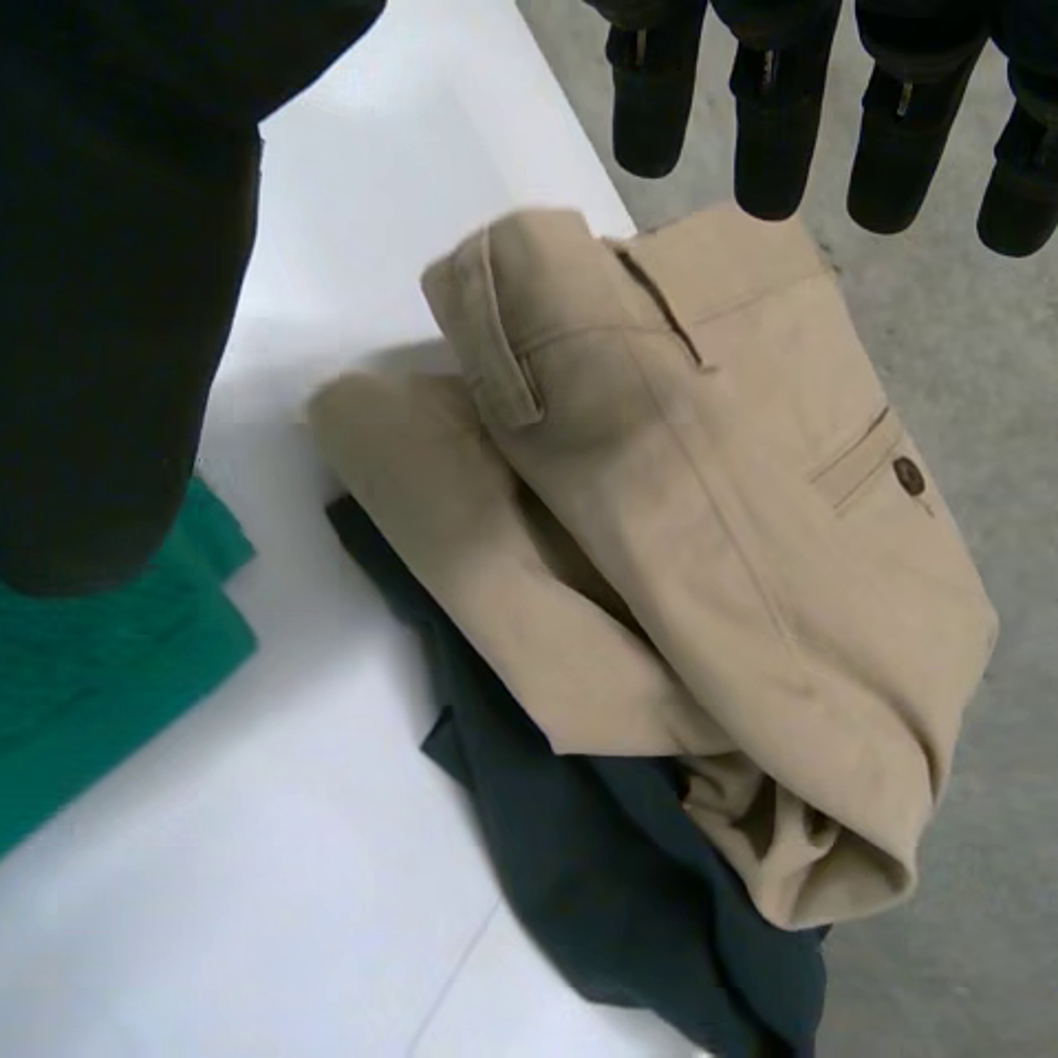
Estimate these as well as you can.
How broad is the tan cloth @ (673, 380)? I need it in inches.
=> 8.4 in or so.
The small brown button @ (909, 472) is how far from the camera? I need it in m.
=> It's about 0.319 m away.
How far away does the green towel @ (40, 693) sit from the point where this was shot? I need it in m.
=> About 0.173 m.
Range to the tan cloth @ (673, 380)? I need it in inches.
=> The depth is 10.0 in.
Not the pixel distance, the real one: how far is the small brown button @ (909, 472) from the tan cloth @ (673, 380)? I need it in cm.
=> Looks like 11.5 cm.
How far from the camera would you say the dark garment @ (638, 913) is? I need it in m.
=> Roughly 0.260 m.
